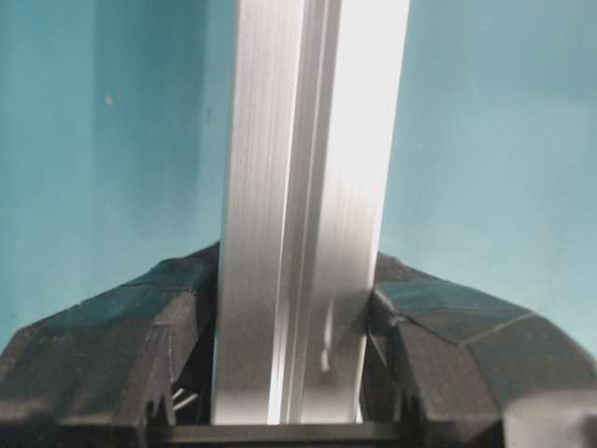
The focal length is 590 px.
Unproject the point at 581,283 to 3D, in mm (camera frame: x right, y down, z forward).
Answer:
(172, 37, 345)

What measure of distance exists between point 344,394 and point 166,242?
0.740ft

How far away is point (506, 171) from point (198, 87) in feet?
0.574

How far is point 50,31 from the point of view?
11.93 inches

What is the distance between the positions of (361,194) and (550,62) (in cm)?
25.5

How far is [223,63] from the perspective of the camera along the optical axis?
30.7cm

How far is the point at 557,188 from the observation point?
333 mm

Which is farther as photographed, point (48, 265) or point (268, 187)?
point (48, 265)

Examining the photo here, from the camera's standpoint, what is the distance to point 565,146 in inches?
12.92

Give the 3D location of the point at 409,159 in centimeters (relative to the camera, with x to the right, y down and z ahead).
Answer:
(6.6, -3.3, 32.6)

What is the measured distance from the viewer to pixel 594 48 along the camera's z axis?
317 mm

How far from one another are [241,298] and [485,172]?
0.817 ft

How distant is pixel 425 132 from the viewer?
32.3 cm

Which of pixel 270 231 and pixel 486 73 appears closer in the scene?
pixel 270 231

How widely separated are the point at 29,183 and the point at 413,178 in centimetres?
21.0

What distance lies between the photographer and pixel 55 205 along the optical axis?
1.063 ft

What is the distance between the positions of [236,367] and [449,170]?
0.790 feet

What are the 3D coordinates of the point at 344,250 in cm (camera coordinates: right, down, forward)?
(1.1, 0.6, 11.3)

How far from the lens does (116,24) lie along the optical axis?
0.996 feet

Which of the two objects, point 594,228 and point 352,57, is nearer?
point 352,57

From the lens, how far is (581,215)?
1.106 feet
